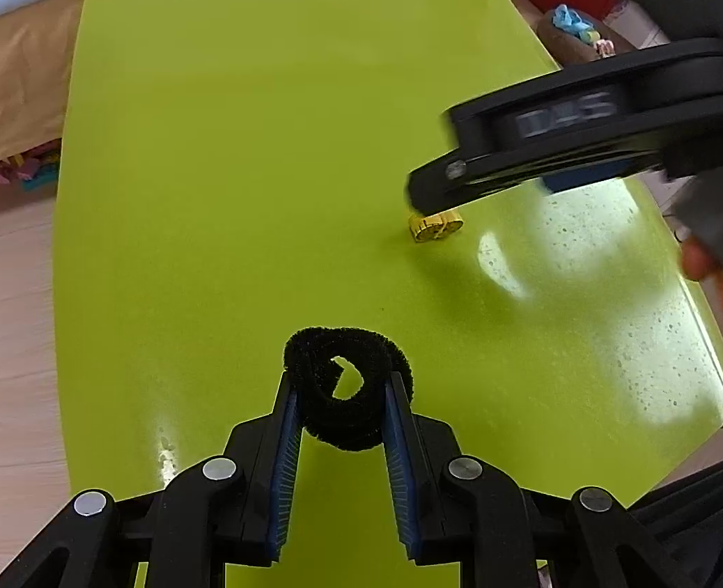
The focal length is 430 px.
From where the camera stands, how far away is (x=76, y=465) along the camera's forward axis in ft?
0.514

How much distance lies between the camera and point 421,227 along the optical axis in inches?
8.85

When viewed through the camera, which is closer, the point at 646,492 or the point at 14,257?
the point at 646,492

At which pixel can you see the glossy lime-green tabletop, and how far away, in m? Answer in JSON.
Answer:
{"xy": [226, 160], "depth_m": 0.233}

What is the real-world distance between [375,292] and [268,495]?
0.150 meters

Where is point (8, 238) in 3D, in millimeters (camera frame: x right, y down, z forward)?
(-616, -93, 558)

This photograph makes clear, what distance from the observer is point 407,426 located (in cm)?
9.3

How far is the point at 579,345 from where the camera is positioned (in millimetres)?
231

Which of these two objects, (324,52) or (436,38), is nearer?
(324,52)

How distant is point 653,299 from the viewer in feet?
0.863

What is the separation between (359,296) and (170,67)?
0.725 feet

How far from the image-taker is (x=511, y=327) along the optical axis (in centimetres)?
22.6

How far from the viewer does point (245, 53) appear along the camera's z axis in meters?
0.279

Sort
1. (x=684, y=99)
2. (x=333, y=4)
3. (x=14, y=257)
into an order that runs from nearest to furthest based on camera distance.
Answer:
1. (x=684, y=99)
2. (x=333, y=4)
3. (x=14, y=257)

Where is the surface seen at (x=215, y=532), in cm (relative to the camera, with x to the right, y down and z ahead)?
(-2.6, 4.4, 6.6)

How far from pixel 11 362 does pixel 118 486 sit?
537 millimetres

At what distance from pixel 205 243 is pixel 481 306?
150 mm

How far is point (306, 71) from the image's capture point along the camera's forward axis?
28.1 centimetres
